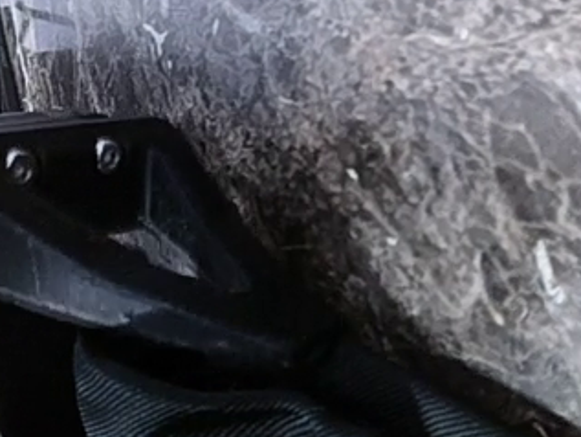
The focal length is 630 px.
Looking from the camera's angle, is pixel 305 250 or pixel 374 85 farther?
pixel 305 250

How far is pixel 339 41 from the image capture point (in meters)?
0.087

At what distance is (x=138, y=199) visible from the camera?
0.438ft

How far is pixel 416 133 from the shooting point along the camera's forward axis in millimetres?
76

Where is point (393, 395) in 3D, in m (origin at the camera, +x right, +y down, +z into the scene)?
(0.013, 0.023, 0.079)

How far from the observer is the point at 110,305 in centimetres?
9.1

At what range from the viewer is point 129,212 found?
0.133 m

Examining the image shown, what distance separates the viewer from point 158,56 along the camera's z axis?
0.502 ft

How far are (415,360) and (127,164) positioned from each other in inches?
2.98

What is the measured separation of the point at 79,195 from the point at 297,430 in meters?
0.070

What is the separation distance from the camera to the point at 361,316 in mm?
93

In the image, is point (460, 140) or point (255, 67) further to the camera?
point (255, 67)

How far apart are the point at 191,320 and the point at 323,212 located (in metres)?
0.026

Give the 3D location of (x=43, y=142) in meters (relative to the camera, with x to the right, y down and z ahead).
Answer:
(-0.049, -0.015, 0.116)

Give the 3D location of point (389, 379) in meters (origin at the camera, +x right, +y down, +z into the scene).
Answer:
(0.013, 0.021, 0.080)

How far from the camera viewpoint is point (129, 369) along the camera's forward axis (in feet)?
0.305

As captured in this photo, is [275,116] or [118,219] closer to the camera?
[275,116]

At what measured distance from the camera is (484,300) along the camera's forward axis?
2.78 inches

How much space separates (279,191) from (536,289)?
0.055 metres

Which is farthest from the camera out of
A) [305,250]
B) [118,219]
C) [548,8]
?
[118,219]

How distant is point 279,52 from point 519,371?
63 millimetres

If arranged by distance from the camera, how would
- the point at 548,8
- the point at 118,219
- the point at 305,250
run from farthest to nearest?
the point at 118,219 > the point at 305,250 > the point at 548,8
